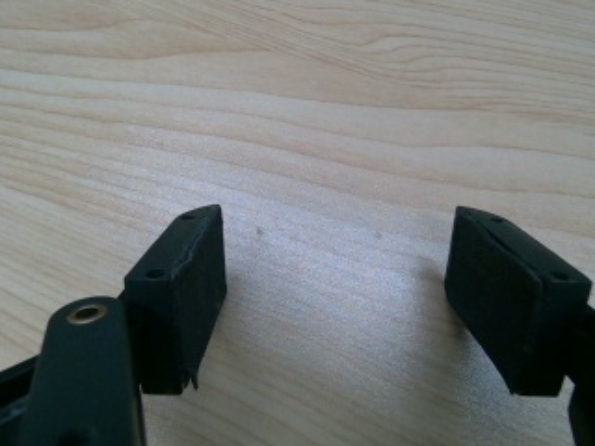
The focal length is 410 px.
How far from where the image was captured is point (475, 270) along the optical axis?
0.080 meters

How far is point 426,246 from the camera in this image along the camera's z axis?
0.366 feet

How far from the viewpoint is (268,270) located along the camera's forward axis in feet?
0.357

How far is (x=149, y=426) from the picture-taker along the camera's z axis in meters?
0.090

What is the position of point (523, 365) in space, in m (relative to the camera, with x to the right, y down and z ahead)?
(0.038, 0.024, 0.067)

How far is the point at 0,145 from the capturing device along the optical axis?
131mm

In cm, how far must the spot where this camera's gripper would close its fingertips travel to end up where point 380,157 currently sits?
3.5

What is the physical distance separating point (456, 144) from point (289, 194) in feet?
0.187

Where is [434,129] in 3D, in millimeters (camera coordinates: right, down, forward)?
(45, -31, 132)

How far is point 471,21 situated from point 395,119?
0.065m

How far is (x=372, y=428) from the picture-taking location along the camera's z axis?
9.0 centimetres

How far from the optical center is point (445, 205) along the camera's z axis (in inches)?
4.64

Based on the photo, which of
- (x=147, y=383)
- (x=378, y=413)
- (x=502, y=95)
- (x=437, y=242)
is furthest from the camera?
(x=502, y=95)

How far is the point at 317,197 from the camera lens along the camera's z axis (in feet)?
0.393

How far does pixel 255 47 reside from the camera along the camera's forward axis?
0.503 ft

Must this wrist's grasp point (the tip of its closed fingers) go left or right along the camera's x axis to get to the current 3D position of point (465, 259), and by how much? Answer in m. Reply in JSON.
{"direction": "right", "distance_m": 0.024}

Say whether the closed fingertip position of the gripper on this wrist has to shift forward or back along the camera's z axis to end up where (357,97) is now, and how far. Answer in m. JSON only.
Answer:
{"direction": "forward", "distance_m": 0.027}

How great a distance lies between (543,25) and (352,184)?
11.3 centimetres

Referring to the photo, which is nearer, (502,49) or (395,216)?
(395,216)

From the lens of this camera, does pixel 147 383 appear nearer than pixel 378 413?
Yes

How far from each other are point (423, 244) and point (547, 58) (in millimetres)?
97

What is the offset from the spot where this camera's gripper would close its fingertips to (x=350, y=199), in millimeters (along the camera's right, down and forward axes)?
(5, -13, 7)

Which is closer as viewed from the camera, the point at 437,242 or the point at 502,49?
the point at 437,242

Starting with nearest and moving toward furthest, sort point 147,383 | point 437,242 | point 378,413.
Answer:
point 147,383
point 378,413
point 437,242

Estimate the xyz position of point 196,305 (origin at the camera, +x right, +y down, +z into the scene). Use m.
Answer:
(-0.019, 0.015, 0.075)

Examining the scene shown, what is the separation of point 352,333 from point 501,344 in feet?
0.120

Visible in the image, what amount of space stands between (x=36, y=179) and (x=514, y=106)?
0.516ft
